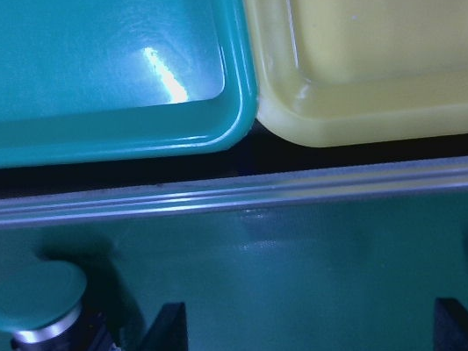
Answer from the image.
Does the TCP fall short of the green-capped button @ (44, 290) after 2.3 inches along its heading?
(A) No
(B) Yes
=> (A) No
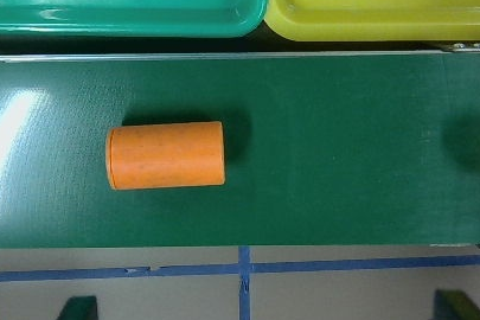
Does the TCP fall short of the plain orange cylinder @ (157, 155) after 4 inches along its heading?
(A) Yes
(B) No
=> (A) Yes
